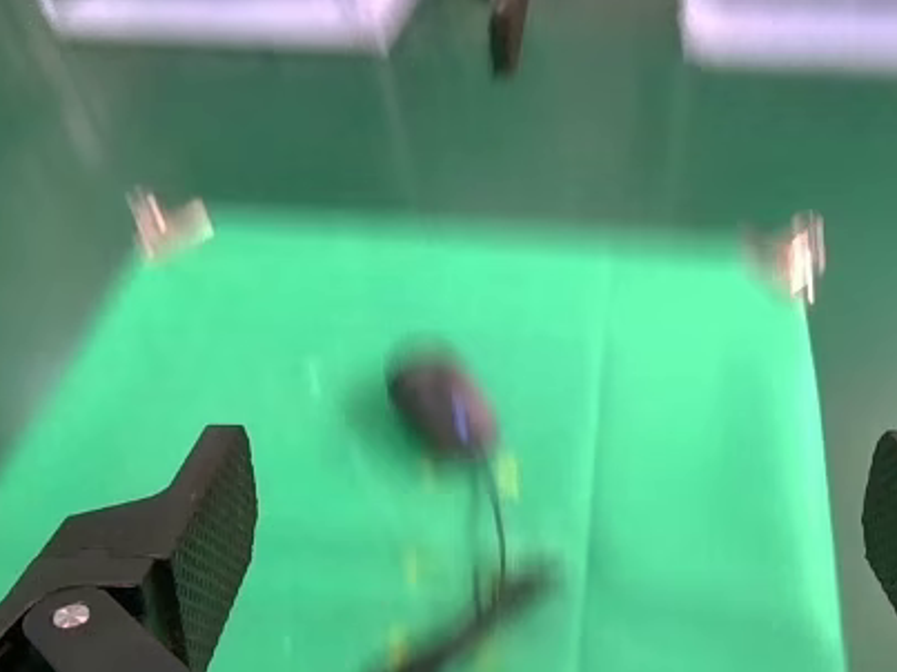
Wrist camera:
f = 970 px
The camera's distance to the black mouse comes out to 66.2 centimeters.
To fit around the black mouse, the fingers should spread 5.5 centimeters.
